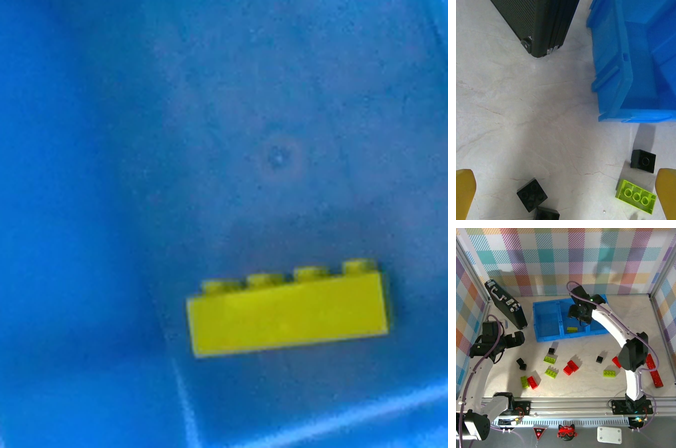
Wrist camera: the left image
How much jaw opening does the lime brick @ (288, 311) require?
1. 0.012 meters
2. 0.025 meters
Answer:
2.
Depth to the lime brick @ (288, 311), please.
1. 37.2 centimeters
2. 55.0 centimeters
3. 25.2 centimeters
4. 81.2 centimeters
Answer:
3.
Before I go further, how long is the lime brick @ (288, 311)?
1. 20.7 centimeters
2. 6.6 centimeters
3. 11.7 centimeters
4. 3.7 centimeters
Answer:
2.
